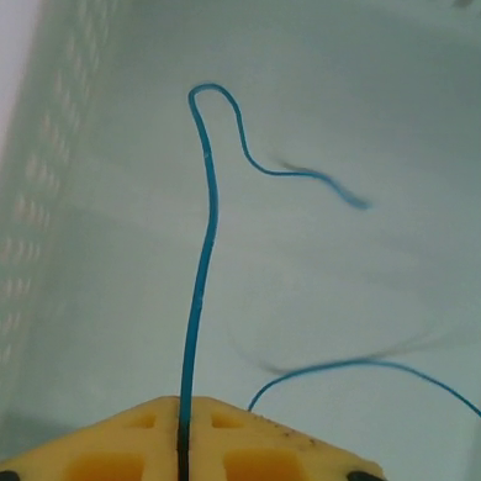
Relative to the gripper, the white basket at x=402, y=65 is on the right.
Along the tool axis, the white basket sits beyond the tool tip by 19.9 centimetres.
In this camera frame, the fingers aim at the white basket once they move up.
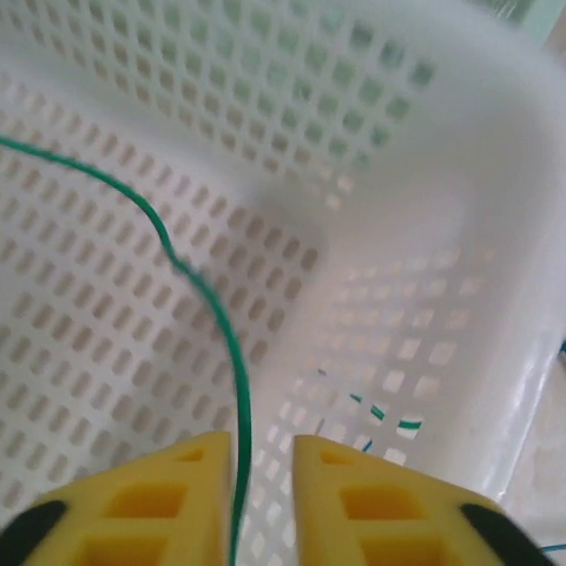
Relative to the gripper, the white basket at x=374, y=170 is on the right.
Along the tool axis, the white basket sits beyond the tool tip by 10.4 centimetres.
In this camera frame, the fingers aim at the white basket once they move up.
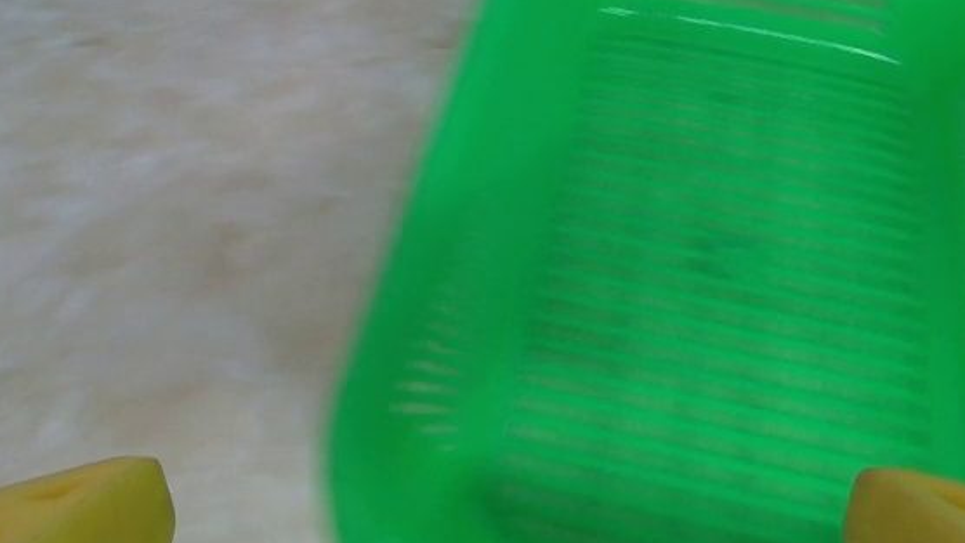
Relative to the gripper, the green basket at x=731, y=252 is on the right.
Along the tool axis, the green basket sits beyond the tool tip by 22.2 centimetres.
